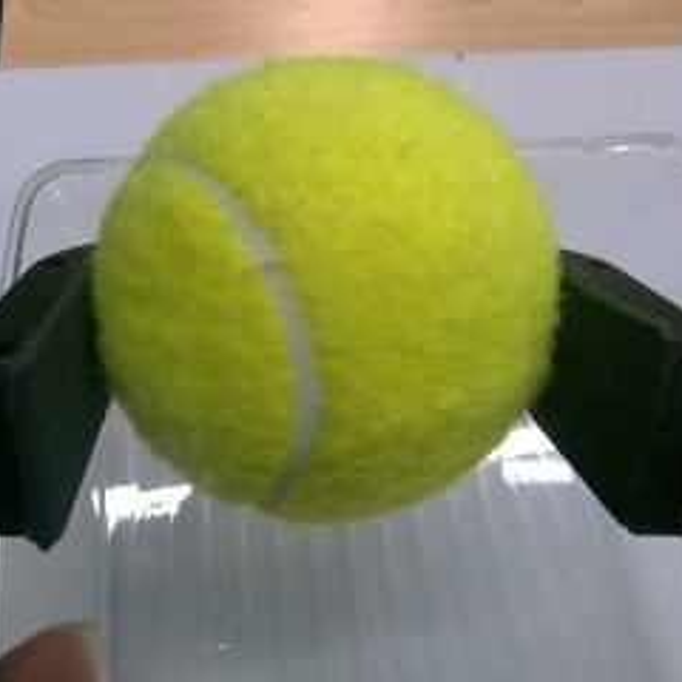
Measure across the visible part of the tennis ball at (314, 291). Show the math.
Physical size ~ 6.6 cm
Edge pixels: (95, 291), (555, 291)
Size in the image = 555 - 95 = 460 px
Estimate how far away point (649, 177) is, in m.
0.153
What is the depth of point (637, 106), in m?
0.253
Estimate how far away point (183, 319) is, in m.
0.081
